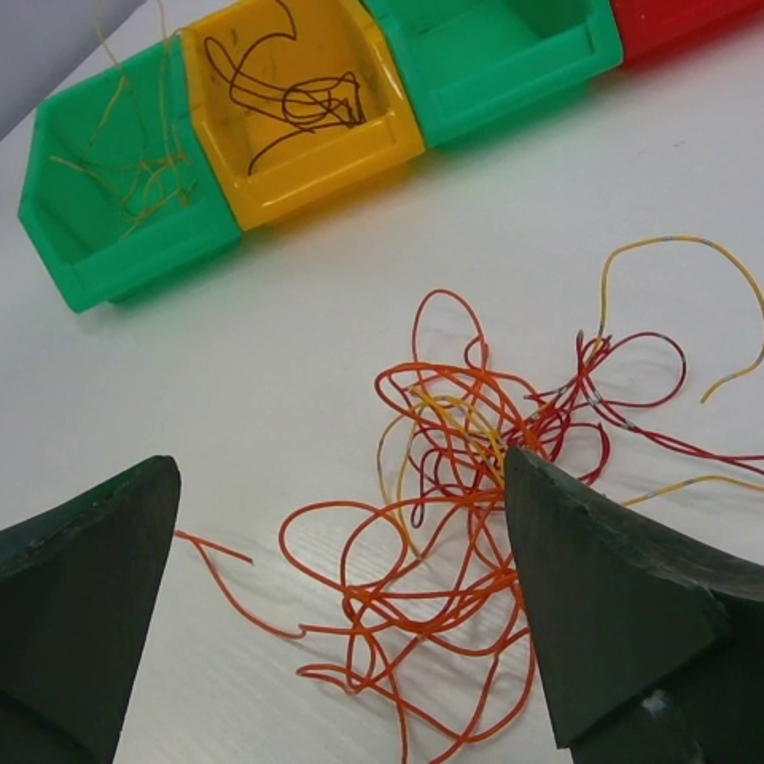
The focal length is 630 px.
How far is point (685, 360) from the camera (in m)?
0.269
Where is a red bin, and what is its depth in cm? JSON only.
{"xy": [653, 24], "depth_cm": 34.6}
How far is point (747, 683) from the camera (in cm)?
5.6
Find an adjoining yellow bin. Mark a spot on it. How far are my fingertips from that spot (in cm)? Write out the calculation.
Where the fingertips would meet: at (339, 468), depth ≈ 14.9 cm
Adjoining yellow bin: at (300, 104), depth ≈ 47.7 cm
Forward = object depth - fingertip depth = 47.7 - 14.9 = 32.8 cm
Right of the fingertips ≈ -4.2 cm
Down from the fingertips ≈ -23.4 cm
Distance = sqrt(forward^2 + right^2 + down^2) = sqrt(32.8^2 + (-4.2)^2 + (-23.4)^2) = 40.5 cm
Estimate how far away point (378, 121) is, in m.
0.363
